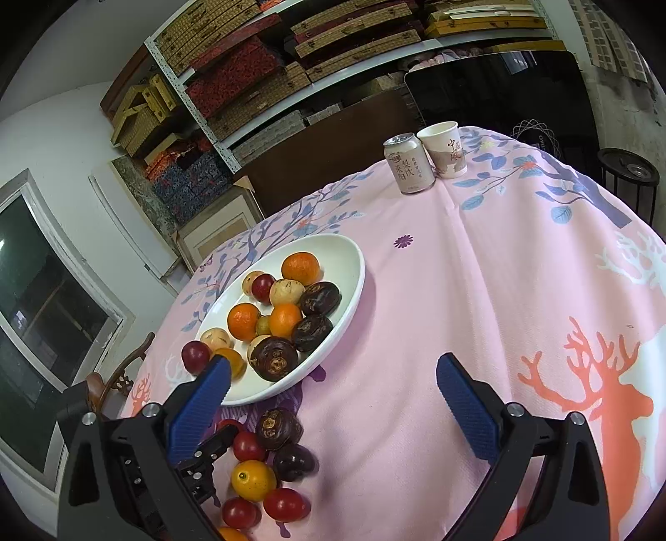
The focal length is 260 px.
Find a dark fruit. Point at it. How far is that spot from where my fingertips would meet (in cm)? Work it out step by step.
Where the fingertips would meet: at (336, 355), depth ~ 12.9 cm
Dark fruit: at (311, 331), depth ~ 22.1 cm
Ahead = object depth - fingertip depth = 22.1 - 12.9 = 9.2 cm
Right of the fingertips ~ -2.2 cm
Down from the fingertips ~ 0.4 cm
Straight-line distance = sqrt(ahead**2 + right**2 + down**2) = sqrt(9.2**2 + (-2.2)**2 + 0.4**2) = 9.5 cm
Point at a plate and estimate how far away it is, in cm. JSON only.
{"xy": [341, 260], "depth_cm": 31.1}
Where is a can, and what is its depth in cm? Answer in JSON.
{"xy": [403, 151], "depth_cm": 34.0}
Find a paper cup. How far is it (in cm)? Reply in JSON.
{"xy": [440, 140], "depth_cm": 32.0}
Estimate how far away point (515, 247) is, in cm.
20.1
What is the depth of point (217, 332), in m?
0.300
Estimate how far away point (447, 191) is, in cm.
34.2
